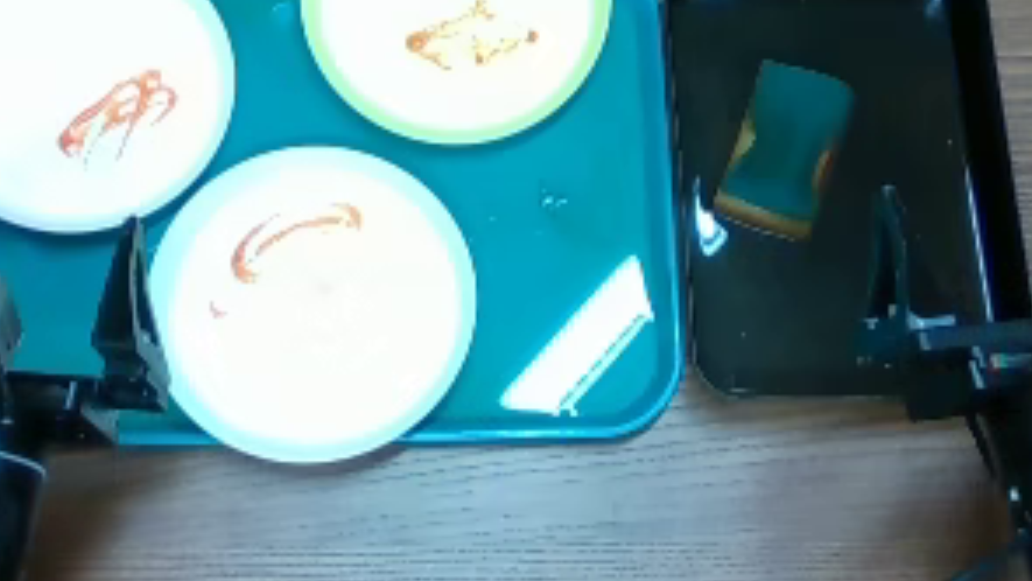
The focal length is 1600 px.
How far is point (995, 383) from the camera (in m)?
0.674
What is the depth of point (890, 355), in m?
0.693
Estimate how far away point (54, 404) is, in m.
0.685
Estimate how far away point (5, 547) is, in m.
0.681
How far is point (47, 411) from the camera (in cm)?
69.3
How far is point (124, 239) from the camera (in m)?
0.739
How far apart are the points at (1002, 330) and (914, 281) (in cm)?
4.1
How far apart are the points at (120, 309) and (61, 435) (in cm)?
7.2
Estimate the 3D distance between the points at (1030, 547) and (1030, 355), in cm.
8.1
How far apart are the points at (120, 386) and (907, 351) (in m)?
0.346
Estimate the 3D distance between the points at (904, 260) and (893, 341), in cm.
4.0
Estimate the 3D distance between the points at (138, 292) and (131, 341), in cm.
5.6
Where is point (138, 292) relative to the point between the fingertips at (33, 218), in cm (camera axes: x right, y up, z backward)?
5.2, -3.3, 1.4
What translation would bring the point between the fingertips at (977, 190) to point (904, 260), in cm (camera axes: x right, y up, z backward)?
-4.7, -2.9, 4.0
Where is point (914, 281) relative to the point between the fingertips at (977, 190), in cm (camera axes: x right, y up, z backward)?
-4.6, -3.7, 4.9
